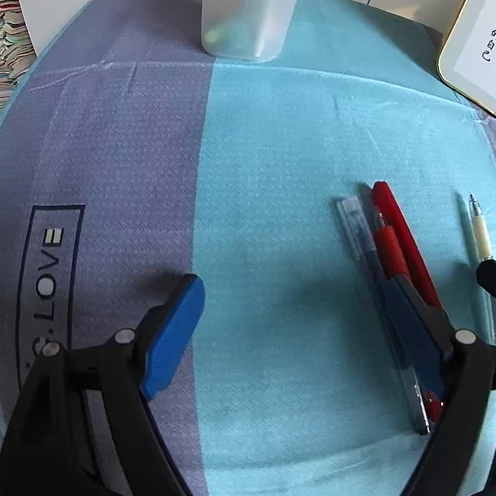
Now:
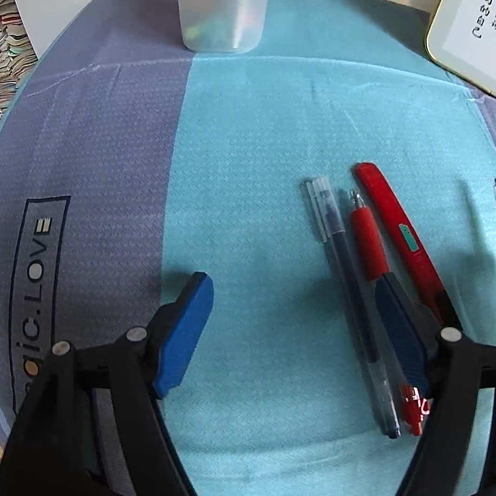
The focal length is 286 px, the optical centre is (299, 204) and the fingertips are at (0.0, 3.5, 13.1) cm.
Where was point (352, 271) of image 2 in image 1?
[383, 289]
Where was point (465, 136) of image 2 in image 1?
[473, 157]
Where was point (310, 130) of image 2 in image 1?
[336, 147]
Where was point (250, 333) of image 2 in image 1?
[285, 351]
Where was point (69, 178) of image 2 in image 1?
[82, 185]
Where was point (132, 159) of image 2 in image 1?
[154, 168]
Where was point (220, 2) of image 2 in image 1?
[246, 7]
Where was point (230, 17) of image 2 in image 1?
[255, 24]
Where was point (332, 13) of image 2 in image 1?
[349, 27]
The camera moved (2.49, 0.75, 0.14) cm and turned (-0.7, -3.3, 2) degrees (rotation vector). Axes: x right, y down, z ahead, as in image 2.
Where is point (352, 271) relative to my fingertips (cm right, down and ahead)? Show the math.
Same point in image 1: (383, 289)
Lens distortion: small
Without the rotation = (383, 289) rotated by (0.7, 3.3, -2) degrees = (404, 283)
Disparity in x = 404 - 352 = 52 px
Pixels from centre = 404 - 299 = 105 px
Depth = (focal length * move right - pixels from centre * move ahead) / disparity = (286 * 2.49 - 105 * 0.14) / 52 = (712.14 - 14.7) / 52 = 697.44 / 52 = 13.4 cm
Right of the camera ≈ 2.6 cm
Down from the camera ≈ 3.3 cm
Offset = (right, down, depth) - fingertips = (2.6, 3.3, 13.4) - (0.0, 3.5, 13.1) = (2.6, -0.2, 0.3) cm
Would the fingertips close on that exact spot? maybe
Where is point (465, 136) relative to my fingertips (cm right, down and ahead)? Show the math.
Same point in image 1: (473, 157)
Lens distortion: too large to triangulate
Depth by eye ≈ 20.1 cm
Right of the camera ≈ 13.6 cm
Down from the camera ≈ -5.5 cm
Offset = (right, down, depth) - fingertips = (13.6, -5.5, 20.1) - (0.0, 3.5, 13.1) = (13.6, -9.0, 7.0) cm
Would the fingertips close on that exact spot? no
